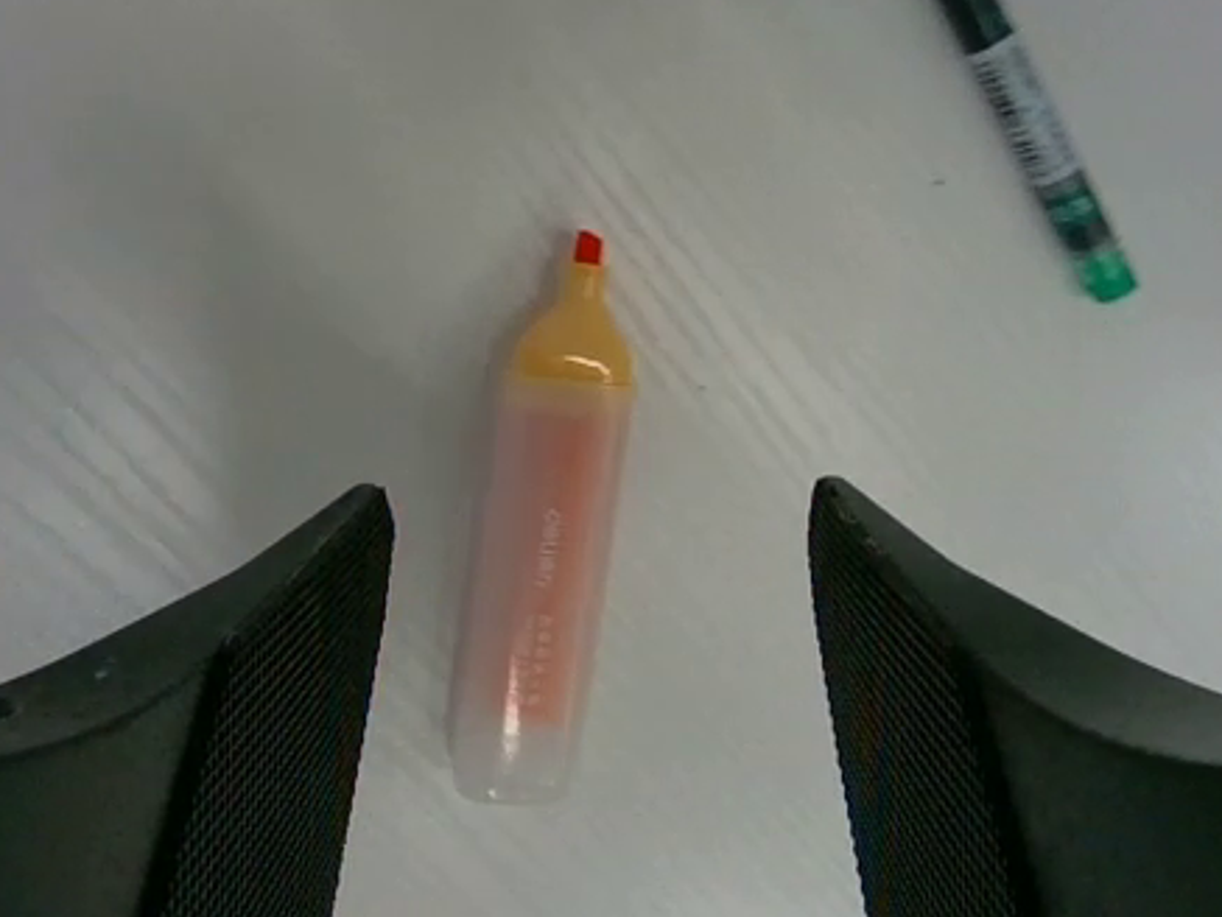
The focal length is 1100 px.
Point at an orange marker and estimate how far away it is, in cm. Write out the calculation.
Position in the image: (527, 641)
Endpoints: (501, 799), (595, 237)
Apparent size = √((595 - 501)² + (799 - 237)²) = 570 px
Real size ≈ 10.7 cm
Distance = focal length · real size / apparent size = 1100 · 10.7 / 570 = 20.6 cm
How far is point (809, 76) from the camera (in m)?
0.199
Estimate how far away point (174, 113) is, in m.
0.175
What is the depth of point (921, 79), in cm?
20.4
